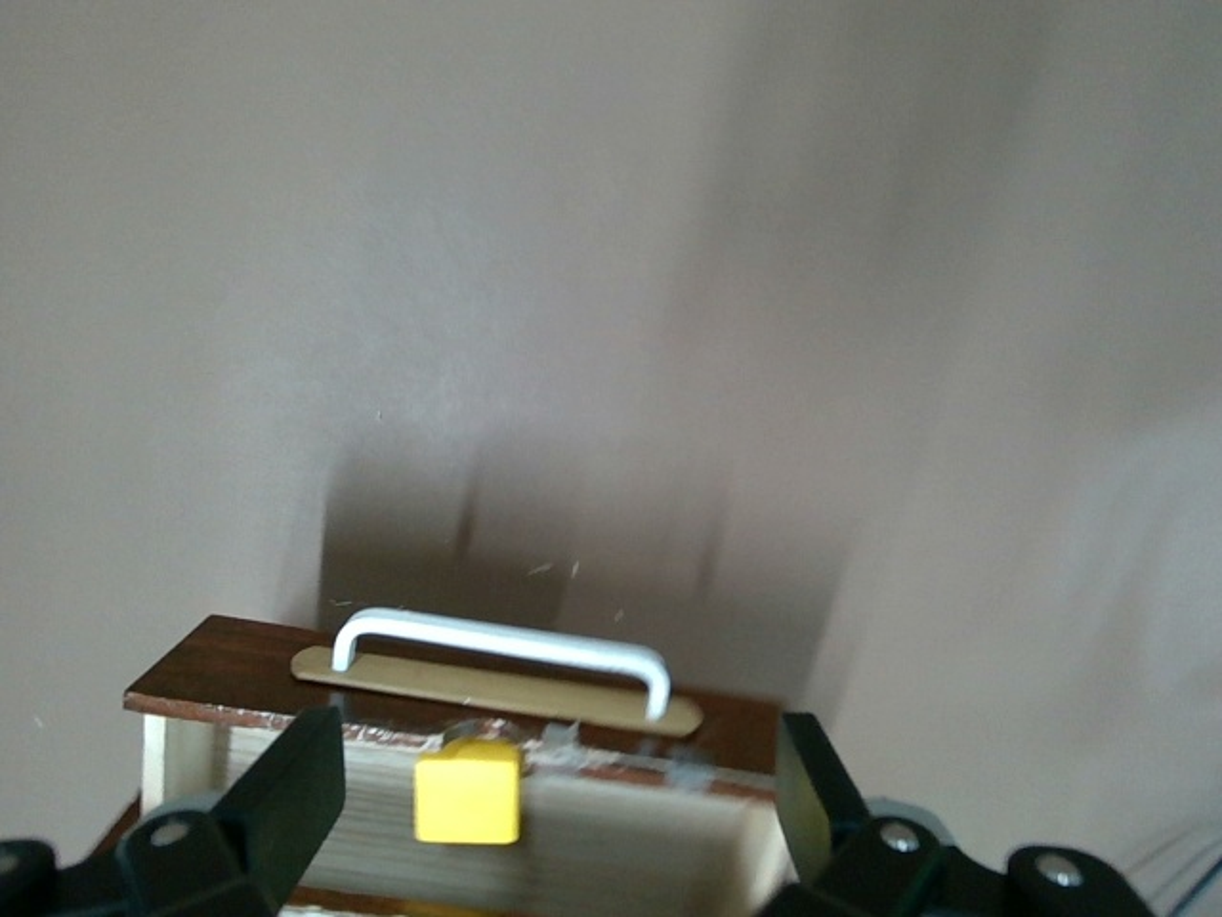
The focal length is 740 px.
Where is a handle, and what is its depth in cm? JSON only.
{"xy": [592, 654], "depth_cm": 36.2}
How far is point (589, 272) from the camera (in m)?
0.456
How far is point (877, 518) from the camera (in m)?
0.508
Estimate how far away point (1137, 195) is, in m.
0.449
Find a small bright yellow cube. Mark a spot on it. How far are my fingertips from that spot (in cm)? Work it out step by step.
Where the fingertips would meet: at (567, 730), depth ≈ 16.4 cm
Small bright yellow cube: at (468, 782), depth ≈ 36.0 cm
Ahead = object depth - fingertip depth = 36.0 - 16.4 = 19.6 cm
Right of the fingertips ≈ -6.1 cm
Down from the fingertips ≈ 9.7 cm
Distance = sqrt(ahead^2 + right^2 + down^2) = sqrt(19.6^2 + (-6.1)^2 + 9.7^2) = 22.7 cm
